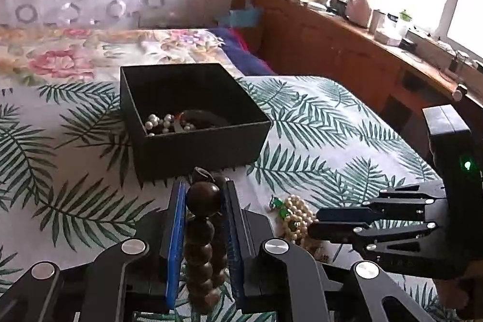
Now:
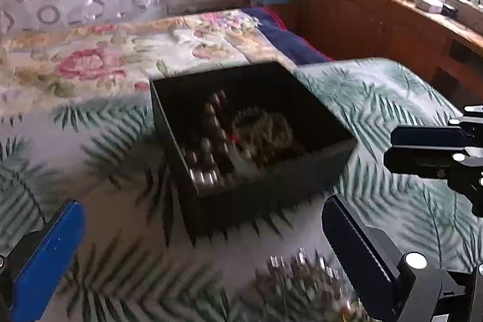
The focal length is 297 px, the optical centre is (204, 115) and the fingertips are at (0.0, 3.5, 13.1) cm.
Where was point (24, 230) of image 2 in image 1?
[12, 169]
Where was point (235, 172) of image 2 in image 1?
[175, 132]
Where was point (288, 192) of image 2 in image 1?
[215, 156]
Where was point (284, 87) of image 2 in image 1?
[223, 85]
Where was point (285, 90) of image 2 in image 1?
[224, 87]
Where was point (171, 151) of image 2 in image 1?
[130, 119]
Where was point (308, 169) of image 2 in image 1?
[230, 138]
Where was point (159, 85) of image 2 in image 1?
[128, 72]
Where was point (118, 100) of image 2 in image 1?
[93, 86]
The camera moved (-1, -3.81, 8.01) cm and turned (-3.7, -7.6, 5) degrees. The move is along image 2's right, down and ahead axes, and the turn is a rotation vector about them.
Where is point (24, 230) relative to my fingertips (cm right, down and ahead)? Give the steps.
In image 1: (12, 169)
Lens distortion: too large to triangulate
Estimated depth ~ 18.6 cm
Right of the camera ~ -13.9 cm
Down from the camera ~ 8.8 cm
Offset = (right, down, depth) - fingertips = (-13.9, 8.8, 18.6) - (0.0, 3.5, 13.1) = (-13.9, 5.3, 5.5) cm
Between the fingers? no
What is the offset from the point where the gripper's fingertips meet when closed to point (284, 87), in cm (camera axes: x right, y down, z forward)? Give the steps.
In image 1: (223, 85)
Lens distortion: small
Corrected for the turn = (223, 85) rotated by (3.7, 7.6, -5) degrees = (260, 61)
Parallax in y = 61 - 87 = -26 px
Pixels from centre = 61 - 115 = -54 px
Depth = (focal length * move down - pixels from centre * move ahead) / parallax = (297 * (-3.81) - (-54) * 8.01) / (-26) = (-1131.57 - (-432.54)) / (-26) = -699.03 / (-26) = 26.9 cm
Right of the camera ~ 7.4 cm
Down from the camera ~ -2.7 cm
Offset = (right, down, depth) - fingertips = (7.4, -2.7, 26.9) - (0.0, 3.5, 13.1) = (7.4, -6.2, 13.8) cm
Between the fingers? no
